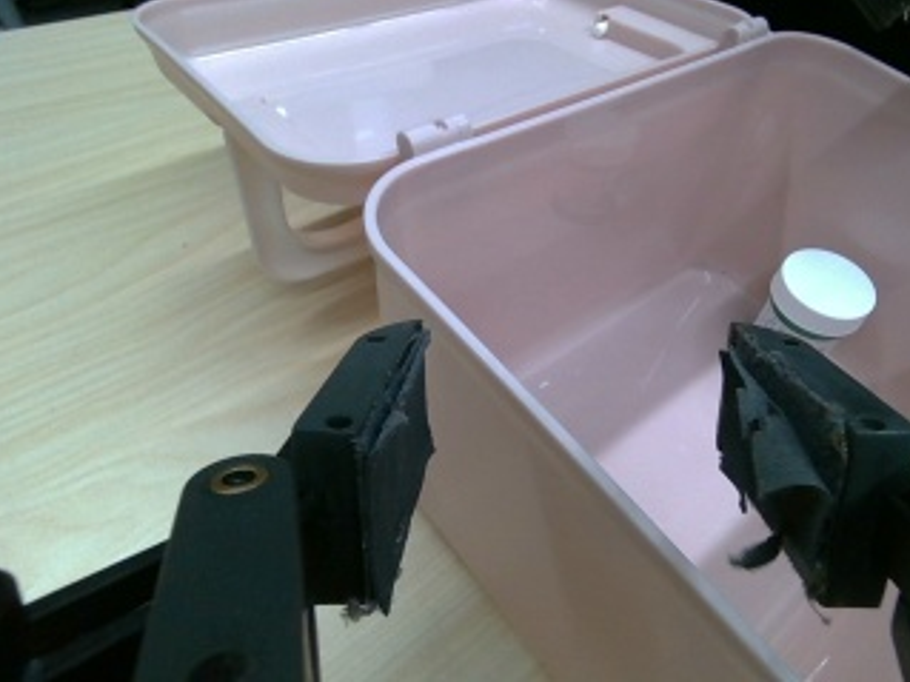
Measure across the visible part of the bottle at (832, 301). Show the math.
Actual size: about 3.8 cm
Edges: (778, 274), (864, 317)
Apparent size = sqrt((864 - 778)^2 + (317 - 274)^2) = 96 px
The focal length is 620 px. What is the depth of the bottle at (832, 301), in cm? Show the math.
Depth = focal length * actual size / apparent size = 620 * 3.8 / 96 = 24.5 cm
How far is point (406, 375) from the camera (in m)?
0.089
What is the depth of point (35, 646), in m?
0.058
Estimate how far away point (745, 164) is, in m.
0.284
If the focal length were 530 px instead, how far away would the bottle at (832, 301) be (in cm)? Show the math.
Depth = focal length * actual size / apparent size = 530 * 3.8 / 96 = 21.0 cm
